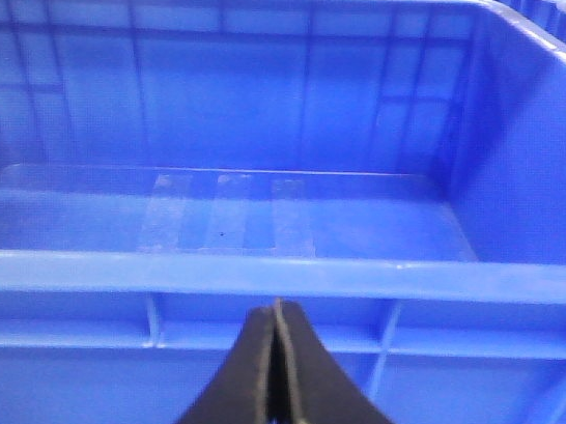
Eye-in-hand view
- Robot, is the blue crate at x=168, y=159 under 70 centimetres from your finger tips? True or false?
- True.
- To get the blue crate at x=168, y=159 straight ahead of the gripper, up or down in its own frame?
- Down.
